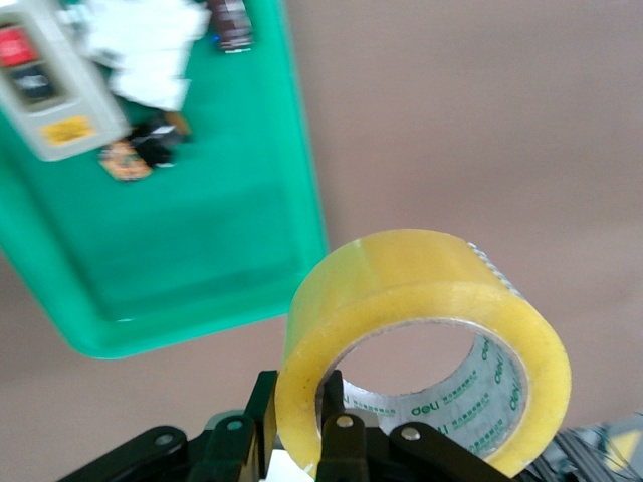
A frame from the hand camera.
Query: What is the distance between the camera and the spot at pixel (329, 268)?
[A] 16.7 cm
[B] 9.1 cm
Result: [A]
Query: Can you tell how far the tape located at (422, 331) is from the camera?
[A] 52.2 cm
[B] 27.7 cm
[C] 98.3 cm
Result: [A]
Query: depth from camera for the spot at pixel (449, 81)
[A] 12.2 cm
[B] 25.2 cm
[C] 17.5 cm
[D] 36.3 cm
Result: [D]
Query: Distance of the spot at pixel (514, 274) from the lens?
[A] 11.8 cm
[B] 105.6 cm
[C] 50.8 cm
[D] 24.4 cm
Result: [C]
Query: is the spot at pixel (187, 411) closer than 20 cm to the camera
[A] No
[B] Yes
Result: [A]
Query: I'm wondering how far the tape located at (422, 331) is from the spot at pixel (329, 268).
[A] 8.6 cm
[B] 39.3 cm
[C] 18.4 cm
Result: [B]
